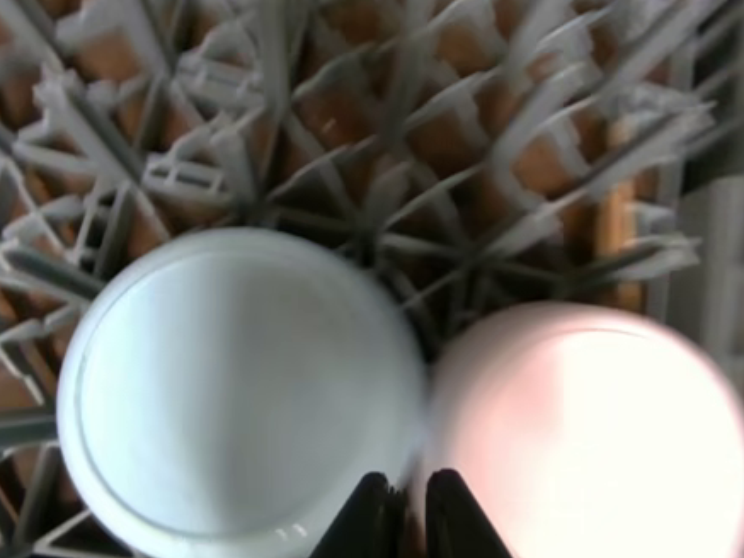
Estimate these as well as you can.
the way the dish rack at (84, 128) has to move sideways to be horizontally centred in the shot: right.
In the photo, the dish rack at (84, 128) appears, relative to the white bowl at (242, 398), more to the left.
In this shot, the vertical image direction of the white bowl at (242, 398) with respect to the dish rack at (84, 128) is down.
